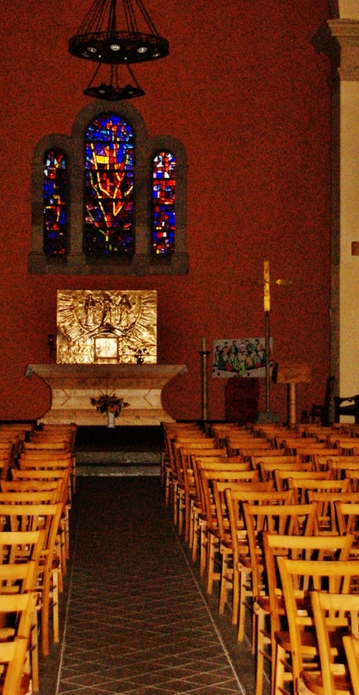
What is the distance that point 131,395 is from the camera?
1814 centimetres

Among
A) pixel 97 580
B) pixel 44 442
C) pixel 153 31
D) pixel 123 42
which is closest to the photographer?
pixel 97 580

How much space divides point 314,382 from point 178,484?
9130mm

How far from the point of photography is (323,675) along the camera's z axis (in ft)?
13.0

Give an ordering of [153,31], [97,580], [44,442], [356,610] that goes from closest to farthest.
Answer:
[356,610], [97,580], [44,442], [153,31]

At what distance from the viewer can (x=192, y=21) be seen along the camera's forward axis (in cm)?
1956

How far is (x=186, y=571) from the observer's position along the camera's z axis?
861 cm

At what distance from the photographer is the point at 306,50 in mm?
19664

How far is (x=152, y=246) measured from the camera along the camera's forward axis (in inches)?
783

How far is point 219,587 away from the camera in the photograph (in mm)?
8268

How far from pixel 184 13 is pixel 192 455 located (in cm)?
1202

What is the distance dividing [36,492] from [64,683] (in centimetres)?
119

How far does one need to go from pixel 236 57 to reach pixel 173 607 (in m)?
13.8

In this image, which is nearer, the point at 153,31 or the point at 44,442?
the point at 44,442

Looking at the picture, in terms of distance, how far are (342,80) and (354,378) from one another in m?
4.34

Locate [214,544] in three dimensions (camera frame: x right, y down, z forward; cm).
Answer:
(23, 133, 813)

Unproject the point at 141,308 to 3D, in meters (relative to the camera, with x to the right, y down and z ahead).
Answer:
(-0.60, -0.62, 18.84)

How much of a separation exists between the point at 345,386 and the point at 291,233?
3.58m

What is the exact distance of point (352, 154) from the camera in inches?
678

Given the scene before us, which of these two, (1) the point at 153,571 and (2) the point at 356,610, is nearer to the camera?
(2) the point at 356,610

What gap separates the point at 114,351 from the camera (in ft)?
60.9

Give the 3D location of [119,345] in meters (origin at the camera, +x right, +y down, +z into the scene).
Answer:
(-0.94, -0.03, 18.68)

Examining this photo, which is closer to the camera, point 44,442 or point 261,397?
point 44,442
